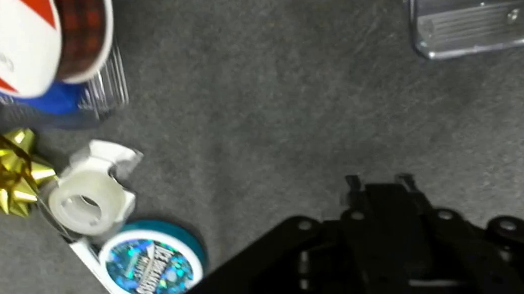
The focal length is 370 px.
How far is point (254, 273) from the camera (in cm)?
9.6
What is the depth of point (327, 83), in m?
0.225
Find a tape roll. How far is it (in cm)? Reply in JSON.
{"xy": [87, 200], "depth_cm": 26.2}
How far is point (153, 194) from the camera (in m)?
0.265
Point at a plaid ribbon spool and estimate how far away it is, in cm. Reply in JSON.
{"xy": [87, 18], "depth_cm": 16.0}
